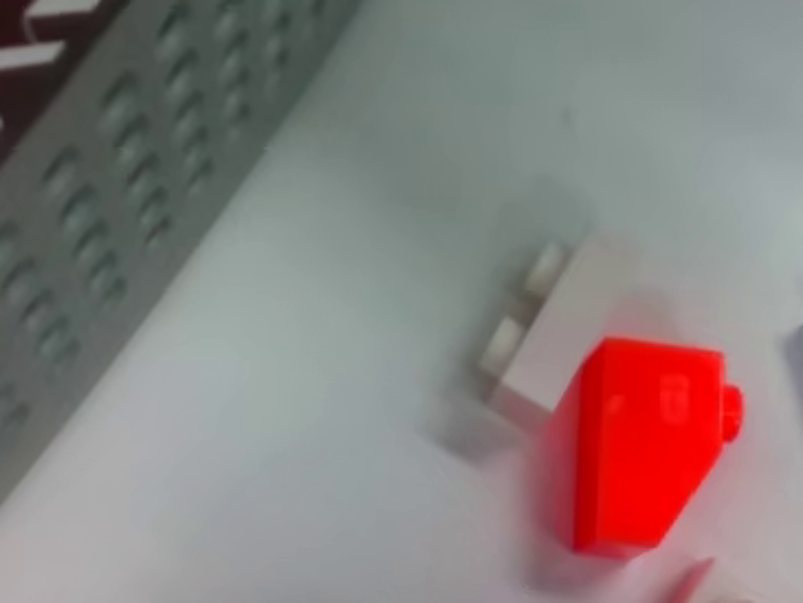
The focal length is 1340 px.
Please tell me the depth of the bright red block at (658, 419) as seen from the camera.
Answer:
0.200 m from the camera.
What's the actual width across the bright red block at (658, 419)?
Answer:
Just about 0.021 m.
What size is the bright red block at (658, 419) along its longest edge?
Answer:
It's 0.030 m long.
